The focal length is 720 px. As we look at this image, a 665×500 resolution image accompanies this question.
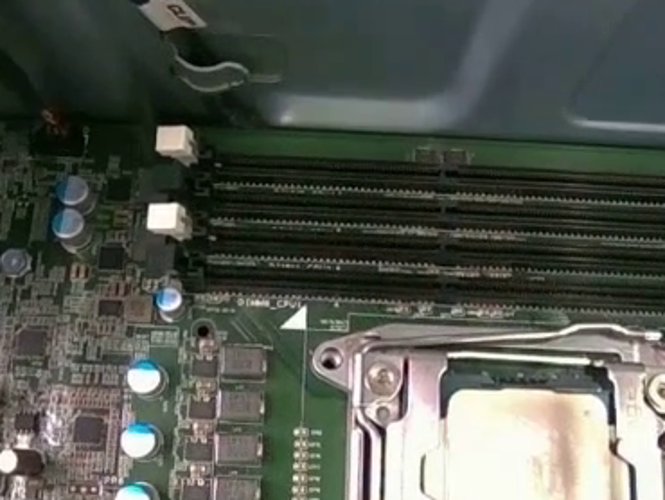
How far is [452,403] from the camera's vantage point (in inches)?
6.62

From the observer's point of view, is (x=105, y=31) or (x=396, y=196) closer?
(x=105, y=31)

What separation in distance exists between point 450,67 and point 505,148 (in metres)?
0.033

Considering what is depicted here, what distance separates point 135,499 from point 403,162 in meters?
0.108

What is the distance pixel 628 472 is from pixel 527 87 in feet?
0.313

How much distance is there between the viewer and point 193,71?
17.6cm

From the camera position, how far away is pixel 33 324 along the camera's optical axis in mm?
175

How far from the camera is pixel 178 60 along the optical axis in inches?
6.75

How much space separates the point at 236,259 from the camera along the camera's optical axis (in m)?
0.184

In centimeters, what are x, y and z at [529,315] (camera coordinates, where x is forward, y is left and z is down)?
(18.3, -5.0, 1.7)

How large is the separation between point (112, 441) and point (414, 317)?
0.265 feet

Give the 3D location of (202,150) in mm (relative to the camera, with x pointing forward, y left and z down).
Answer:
(179, 32, -24)

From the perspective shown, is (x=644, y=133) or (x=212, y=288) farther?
(x=644, y=133)

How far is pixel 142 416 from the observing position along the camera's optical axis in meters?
0.169

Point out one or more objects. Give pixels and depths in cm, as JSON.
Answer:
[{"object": "socket", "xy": [372, 486], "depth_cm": 16.3}]

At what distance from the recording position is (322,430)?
17.1 cm

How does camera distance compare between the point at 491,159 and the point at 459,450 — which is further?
the point at 491,159

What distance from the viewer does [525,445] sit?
0.165 meters
